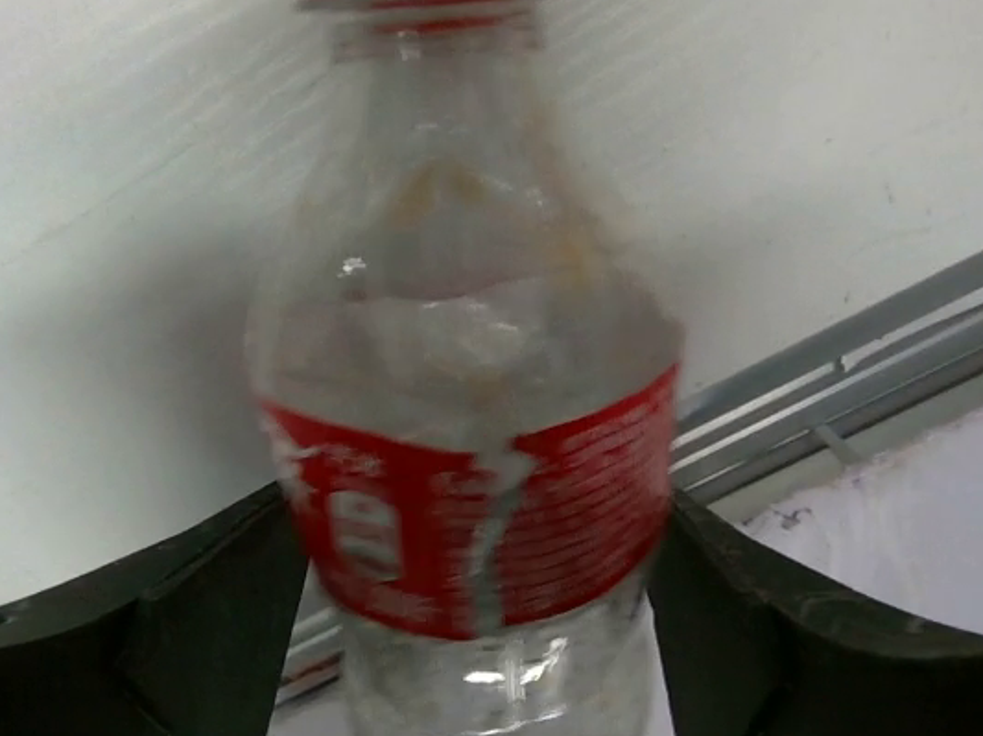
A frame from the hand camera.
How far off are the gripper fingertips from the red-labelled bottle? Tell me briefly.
Distance from the claw tips to the red-labelled bottle is estimated at 2 inches.
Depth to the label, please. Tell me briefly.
The camera is separated from the label by 4 inches.
